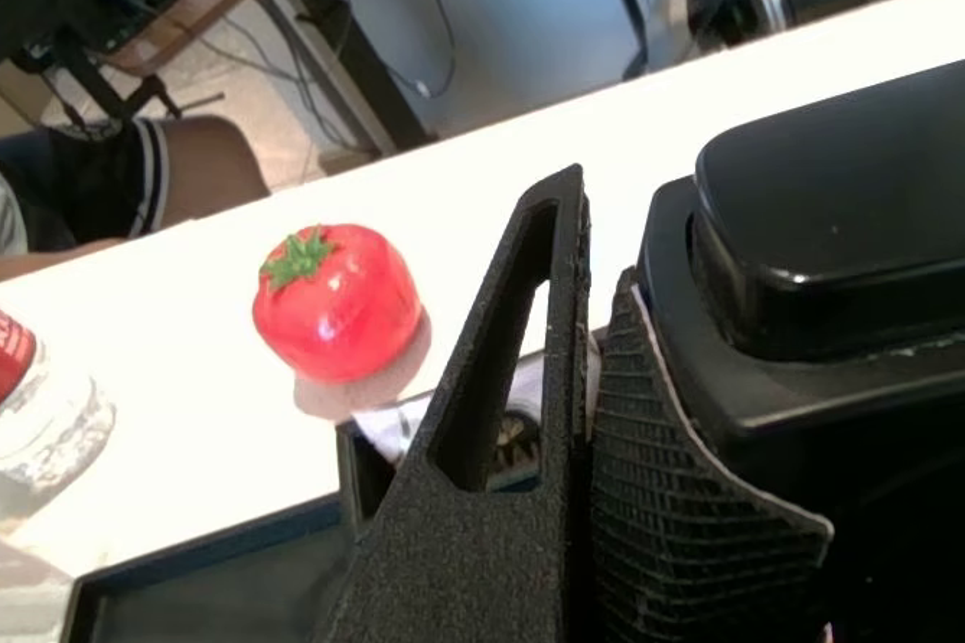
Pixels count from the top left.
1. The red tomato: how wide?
My estimate is 0.081 m.
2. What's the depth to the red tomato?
Estimated at 0.430 m.
